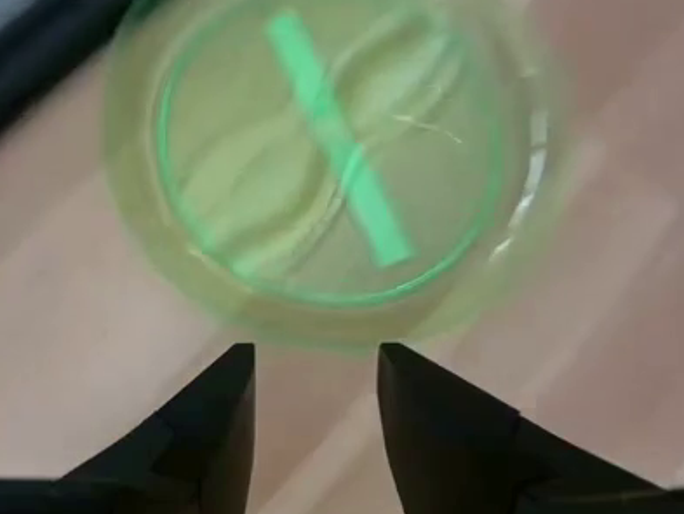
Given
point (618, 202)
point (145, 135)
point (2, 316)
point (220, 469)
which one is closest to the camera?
point (220, 469)

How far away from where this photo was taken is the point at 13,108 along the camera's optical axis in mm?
177

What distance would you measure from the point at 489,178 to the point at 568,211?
30 mm

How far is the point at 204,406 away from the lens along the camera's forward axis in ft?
0.240

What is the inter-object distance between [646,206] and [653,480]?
93 mm

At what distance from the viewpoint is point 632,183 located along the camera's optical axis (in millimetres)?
220

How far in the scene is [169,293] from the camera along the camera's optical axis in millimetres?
178

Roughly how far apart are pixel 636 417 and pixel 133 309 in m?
0.169

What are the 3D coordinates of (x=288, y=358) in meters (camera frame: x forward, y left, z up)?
(0.181, 0.018, -0.033)

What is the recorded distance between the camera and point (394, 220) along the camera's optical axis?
0.652 feet

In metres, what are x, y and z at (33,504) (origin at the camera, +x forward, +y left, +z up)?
(0.032, 0.019, -0.015)

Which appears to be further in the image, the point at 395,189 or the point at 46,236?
the point at 395,189

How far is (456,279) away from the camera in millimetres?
198

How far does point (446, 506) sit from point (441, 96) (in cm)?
16.6

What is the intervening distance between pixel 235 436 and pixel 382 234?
130 mm

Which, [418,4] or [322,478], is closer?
[322,478]

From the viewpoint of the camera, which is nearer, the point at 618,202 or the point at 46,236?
the point at 46,236

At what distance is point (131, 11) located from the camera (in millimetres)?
197

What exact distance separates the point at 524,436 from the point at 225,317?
0.406ft

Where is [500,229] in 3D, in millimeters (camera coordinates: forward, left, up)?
(206, -54, 10)

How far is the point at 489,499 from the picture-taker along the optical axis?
0.217ft

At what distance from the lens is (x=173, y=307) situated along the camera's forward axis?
17.7 centimetres

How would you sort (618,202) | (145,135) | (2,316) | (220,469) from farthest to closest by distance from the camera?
1. (618,202)
2. (145,135)
3. (2,316)
4. (220,469)
